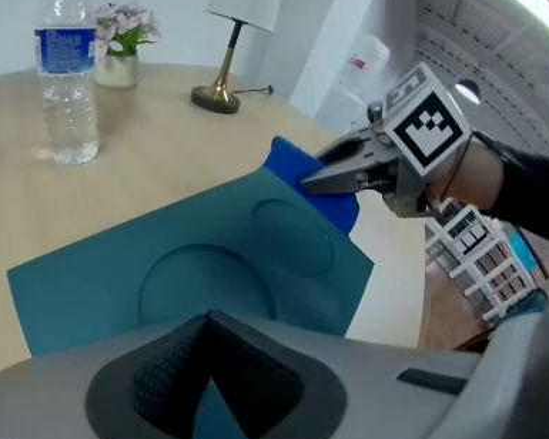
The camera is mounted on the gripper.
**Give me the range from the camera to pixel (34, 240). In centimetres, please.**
~11.5 cm

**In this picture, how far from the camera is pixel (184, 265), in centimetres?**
~12.0 cm

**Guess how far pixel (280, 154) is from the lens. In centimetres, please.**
~27.2 cm

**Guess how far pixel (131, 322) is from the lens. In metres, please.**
~0.084 m

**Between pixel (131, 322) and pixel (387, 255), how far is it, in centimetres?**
~39.9 cm

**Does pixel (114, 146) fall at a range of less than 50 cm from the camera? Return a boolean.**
true

